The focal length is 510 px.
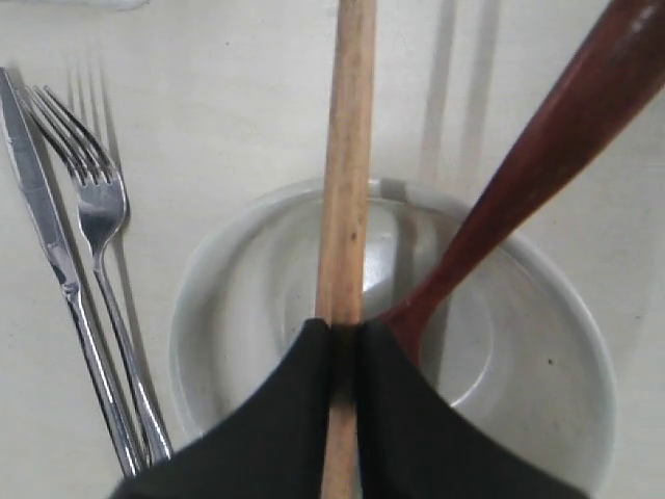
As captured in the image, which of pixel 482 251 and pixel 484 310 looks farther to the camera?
pixel 484 310

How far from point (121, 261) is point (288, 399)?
170 millimetres

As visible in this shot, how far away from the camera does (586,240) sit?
165mm

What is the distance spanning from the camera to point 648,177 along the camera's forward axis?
6.09 inches

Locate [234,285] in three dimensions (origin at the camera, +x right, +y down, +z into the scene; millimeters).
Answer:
(-32, 19, 168)

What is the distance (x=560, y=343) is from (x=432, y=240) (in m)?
0.05

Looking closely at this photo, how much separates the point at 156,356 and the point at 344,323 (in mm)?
152

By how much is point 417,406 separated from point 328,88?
12.4 centimetres

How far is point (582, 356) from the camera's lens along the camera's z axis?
0.13 m

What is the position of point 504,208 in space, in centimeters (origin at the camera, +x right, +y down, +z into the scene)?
(3.6, -0.4, 10.8)

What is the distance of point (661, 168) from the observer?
0.502ft

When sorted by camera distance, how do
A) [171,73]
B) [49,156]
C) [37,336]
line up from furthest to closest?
[37,336]
[49,156]
[171,73]

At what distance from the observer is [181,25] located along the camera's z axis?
188mm

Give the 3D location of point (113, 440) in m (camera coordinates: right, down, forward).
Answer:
(-0.106, 0.103, 0.252)

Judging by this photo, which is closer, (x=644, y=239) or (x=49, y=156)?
(x=644, y=239)

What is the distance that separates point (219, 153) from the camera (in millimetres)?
197

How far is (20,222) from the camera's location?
0.24 metres

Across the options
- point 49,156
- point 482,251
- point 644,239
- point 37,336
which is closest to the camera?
point 482,251

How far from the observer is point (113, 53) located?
199 mm

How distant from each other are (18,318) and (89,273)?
0.06 meters

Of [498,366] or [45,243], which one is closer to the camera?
[498,366]

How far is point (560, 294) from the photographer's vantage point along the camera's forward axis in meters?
0.12

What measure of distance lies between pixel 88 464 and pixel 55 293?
9.4cm
